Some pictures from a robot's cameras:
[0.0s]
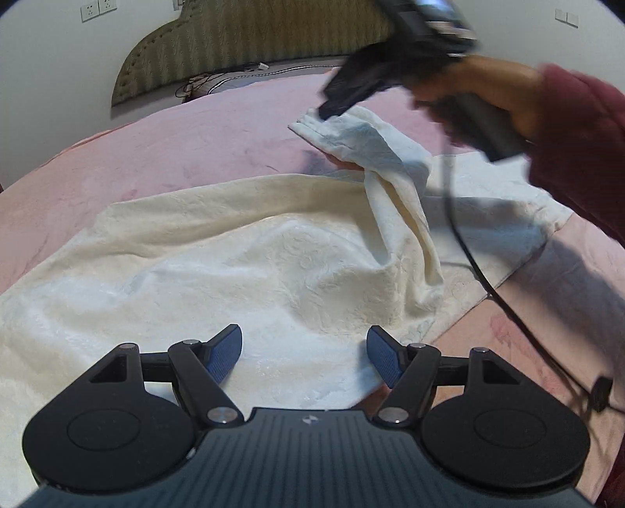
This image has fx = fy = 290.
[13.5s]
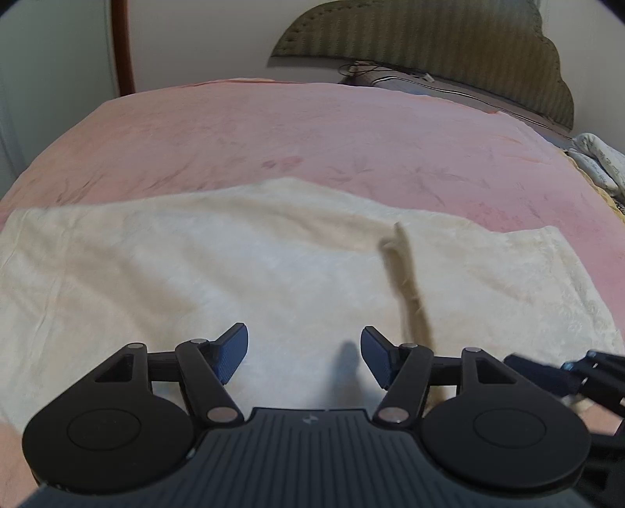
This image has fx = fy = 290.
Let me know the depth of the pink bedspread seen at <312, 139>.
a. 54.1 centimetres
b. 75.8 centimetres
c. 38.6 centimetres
c.
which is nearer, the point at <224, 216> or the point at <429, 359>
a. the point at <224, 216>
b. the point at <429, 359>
b.
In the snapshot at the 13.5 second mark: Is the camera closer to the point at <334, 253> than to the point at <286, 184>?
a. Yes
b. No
a.
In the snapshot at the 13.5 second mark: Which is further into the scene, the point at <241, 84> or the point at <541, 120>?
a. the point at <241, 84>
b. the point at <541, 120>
b.
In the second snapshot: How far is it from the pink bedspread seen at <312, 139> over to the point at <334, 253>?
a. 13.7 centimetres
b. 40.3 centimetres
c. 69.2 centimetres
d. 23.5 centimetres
d.
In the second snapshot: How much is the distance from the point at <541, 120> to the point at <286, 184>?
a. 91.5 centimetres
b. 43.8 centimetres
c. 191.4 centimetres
c.
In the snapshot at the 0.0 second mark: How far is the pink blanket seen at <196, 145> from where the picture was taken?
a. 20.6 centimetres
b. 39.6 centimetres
b.
